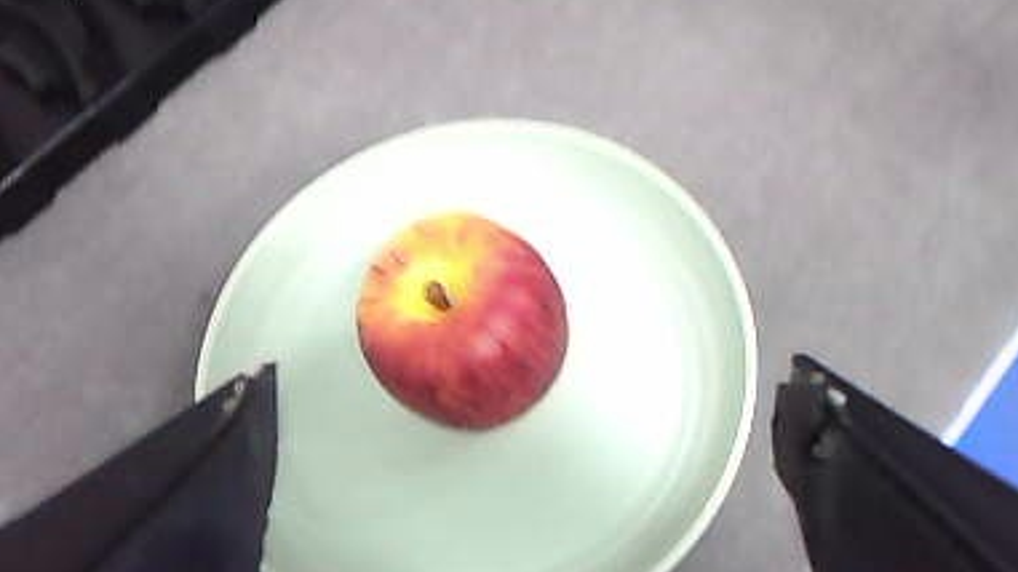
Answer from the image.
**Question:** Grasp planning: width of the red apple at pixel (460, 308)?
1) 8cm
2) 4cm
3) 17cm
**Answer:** 1)

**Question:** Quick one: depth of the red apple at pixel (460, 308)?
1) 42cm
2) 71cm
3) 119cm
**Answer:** 1)

